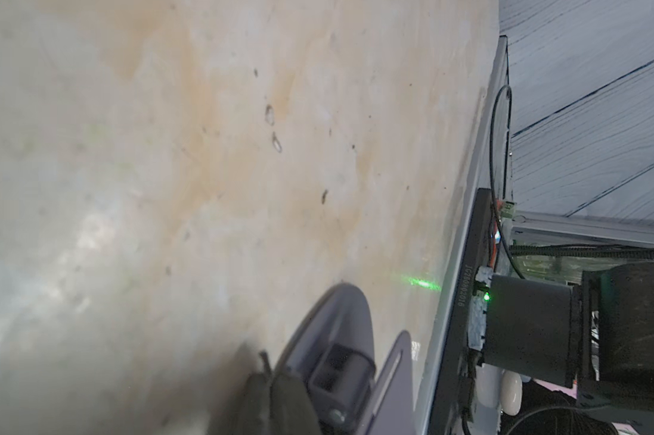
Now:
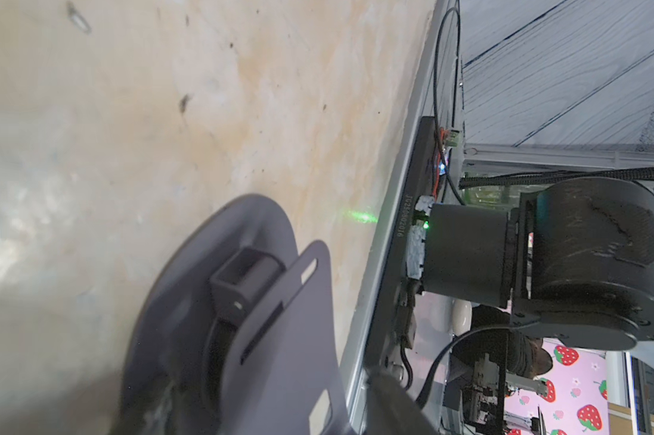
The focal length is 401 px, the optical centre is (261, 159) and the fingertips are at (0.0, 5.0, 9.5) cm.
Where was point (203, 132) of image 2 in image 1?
[333, 218]
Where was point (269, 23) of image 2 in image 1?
[376, 124]
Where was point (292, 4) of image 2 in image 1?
[390, 106]
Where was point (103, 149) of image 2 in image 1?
[280, 237]
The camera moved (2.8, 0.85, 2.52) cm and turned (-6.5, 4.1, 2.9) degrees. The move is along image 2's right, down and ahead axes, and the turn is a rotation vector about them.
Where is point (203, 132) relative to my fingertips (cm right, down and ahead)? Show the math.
In image 1: (333, 218)
Lens distortion: small
With the camera's turn undone = (333, 218) rotated by (6.5, -4.1, -2.9) degrees = (305, 169)
Disparity in x = 305 − 203 = 102 px
Pixels from centre = 305 − 261 = 44 px
Depth = (focal length × move right − pixels from centre × move ahead) / disparity = (401 × 2.8 − 44 × 2.52) / 102 = (1122.8 − 110.88) / 102 = 1011.92 / 102 = 9.9 cm
Right of the camera = (x − centre x) × depth / focal length = (203 − 261) × 9.9 / 401 = -1.4 cm
Down from the camera = (y − centre y) × depth / focal length = (132 − 159) × 9.9 / 401 = -0.7 cm
Offset = (right, down, depth) − fingertips = (-1.4, -0.7, 9.9) − (0.0, 5.0, 9.5) = (-1.4, -5.7, 0.4) cm
Would the fingertips close on that exact spot? no
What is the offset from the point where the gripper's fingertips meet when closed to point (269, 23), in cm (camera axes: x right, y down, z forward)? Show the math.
In image 1: (376, 124)
Lens distortion: small
With the camera's turn undone = (376, 124) rotated by (6.5, -4.1, -2.9) degrees = (344, 73)
Disparity in x = 344 − 269 = 75 px
Pixels from centre = 344 − 261 = 83 px
Depth = (focal length × move right − pixels from centre × move ahead) / disparity = (401 × 2.8 − 83 × 2.52) / 75 = (1122.8 − 209.16) / 75 = 913.64 / 75 = 12.2 cm
Right of the camera ≈ 0.2 cm
Down from the camera ≈ -3.9 cm
Offset = (right, down, depth) − fingertips = (0.2, -3.9, 12.2) − (0.0, 5.0, 9.5) = (0.2, -8.9, 2.7) cm
Would the fingertips close on that exact spot? no
